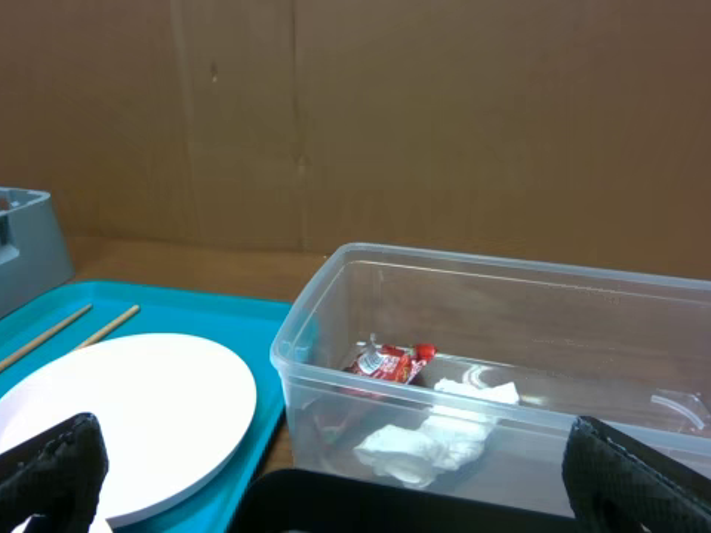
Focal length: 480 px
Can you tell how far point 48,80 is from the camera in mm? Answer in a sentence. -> From where the picture was taken, point 48,80 is about 595 mm away.
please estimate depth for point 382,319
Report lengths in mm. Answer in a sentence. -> Point 382,319 appears at a camera distance of 433 mm.
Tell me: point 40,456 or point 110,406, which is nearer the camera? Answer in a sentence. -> Between point 40,456 and point 110,406, the one closer to the camera is point 40,456.
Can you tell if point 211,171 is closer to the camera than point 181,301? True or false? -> False.
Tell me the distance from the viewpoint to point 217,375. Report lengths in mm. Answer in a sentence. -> Measured from the camera, point 217,375 is 378 mm away.
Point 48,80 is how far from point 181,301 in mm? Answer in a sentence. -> In the real scene, point 181,301 and point 48,80 are separated by 363 mm, point to point.
